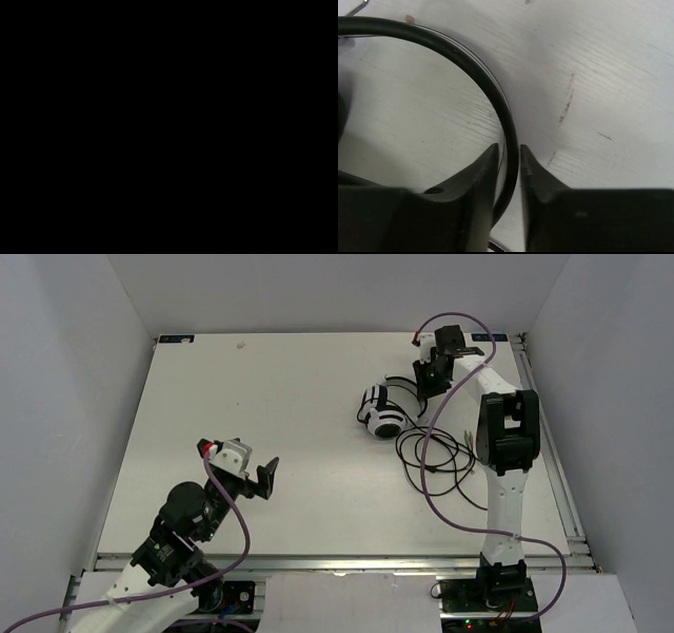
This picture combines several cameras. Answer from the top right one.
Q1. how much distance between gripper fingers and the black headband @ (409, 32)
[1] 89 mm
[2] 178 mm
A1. 1

